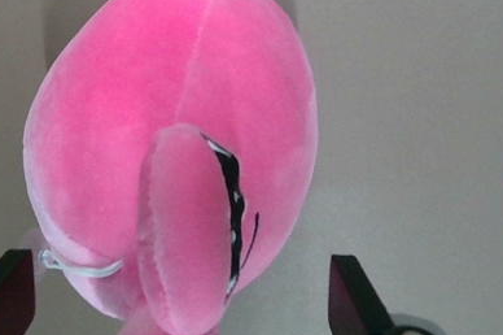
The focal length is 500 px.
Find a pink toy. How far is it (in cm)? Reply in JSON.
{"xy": [171, 138], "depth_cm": 15.0}
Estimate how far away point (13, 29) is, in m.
0.311
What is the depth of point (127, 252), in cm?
18.4
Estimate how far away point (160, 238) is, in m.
0.140
